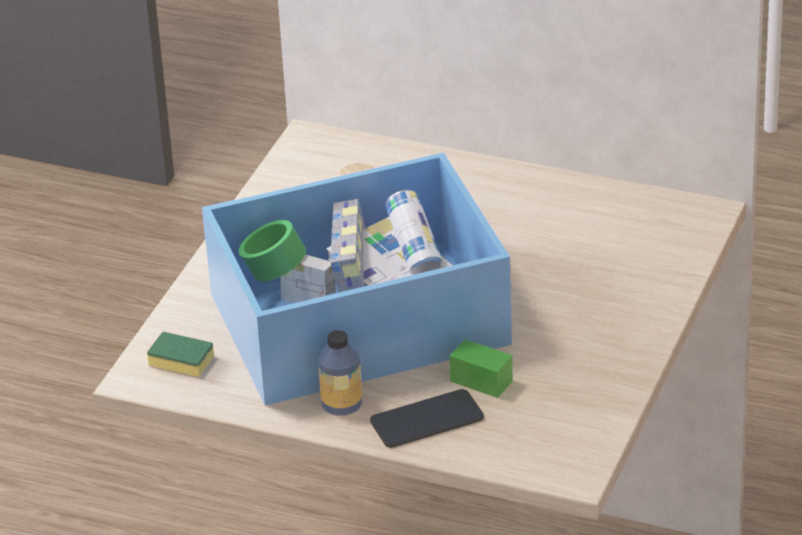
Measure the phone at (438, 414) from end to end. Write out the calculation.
Physical size ≈ 16.0 cm
Edges: (377, 433), (476, 403)
Apparent size = sqrt((476 - 377)^2 + (433 - 403)^2) = 103 px
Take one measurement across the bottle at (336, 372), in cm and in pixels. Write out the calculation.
Physical size ≈ 6.1 cm
Edges: (319, 374), (360, 371)
Apparent size = sqrt((360 - 319)^2 + (374 - 371)^2) = 41 px
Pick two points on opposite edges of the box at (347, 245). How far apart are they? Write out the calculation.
Physical size ≈ 4.8 cm
Edges: (332, 245), (363, 245)
Apparent size = 363 - 332 = 31 px
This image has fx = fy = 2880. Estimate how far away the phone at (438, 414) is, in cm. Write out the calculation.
Distance = focal length * physical size / apparent size = 2880 * 16.0 / 103 = 447.4 cm
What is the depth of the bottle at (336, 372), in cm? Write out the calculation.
Distance = focal length * physical size / apparent size = 2880 * 6.1 / 41 = 428.5 cm
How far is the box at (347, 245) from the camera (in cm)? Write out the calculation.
Distance = focal length * physical size / apparent size = 2880 * 4.8 / 31 = 445.9 cm
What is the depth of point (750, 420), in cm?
544.4
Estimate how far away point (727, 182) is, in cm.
471.5
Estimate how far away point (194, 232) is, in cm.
600.3
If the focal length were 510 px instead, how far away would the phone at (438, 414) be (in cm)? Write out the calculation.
Distance = focal length * physical size / apparent size = 510 * 16.0 / 103 = 79.2 cm
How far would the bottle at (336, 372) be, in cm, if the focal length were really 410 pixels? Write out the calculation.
Distance = focal length * physical size / apparent size = 410 * 6.1 / 41 = 61.0 cm
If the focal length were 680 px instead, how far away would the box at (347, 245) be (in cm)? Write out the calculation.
Distance = focal length * physical size / apparent size = 680 * 4.8 / 31 = 105.3 cm
